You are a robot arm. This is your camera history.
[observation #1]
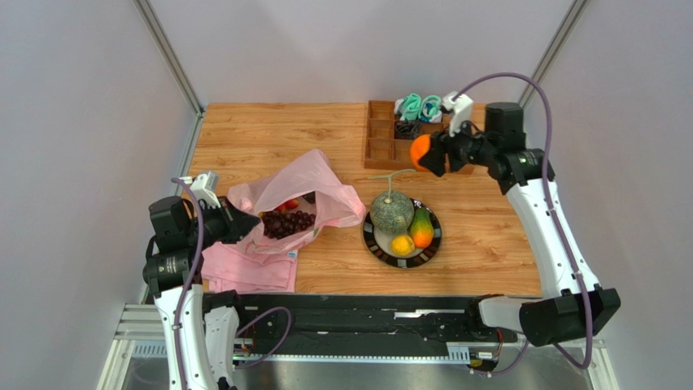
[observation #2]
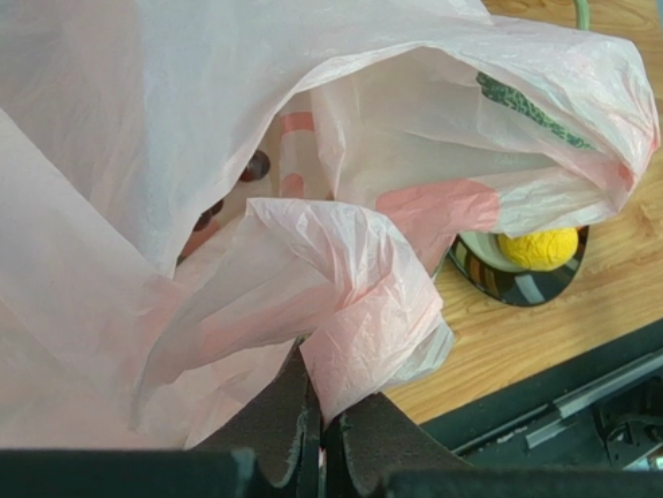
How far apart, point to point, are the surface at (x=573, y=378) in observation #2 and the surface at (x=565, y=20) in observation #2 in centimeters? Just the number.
39.4
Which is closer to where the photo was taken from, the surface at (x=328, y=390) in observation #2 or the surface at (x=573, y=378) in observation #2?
surface at (x=328, y=390) in observation #2
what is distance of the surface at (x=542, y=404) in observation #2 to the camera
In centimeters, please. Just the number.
53.5
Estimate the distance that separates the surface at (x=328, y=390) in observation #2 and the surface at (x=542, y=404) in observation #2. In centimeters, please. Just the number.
49.4
